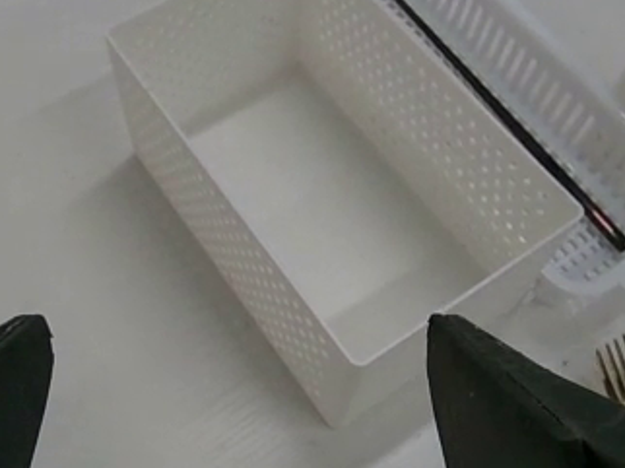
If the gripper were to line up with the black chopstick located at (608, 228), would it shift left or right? Right
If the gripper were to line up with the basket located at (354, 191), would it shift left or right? Right
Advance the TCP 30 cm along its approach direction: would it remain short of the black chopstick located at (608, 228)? No
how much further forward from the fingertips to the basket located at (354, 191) Approximately 21.1 cm
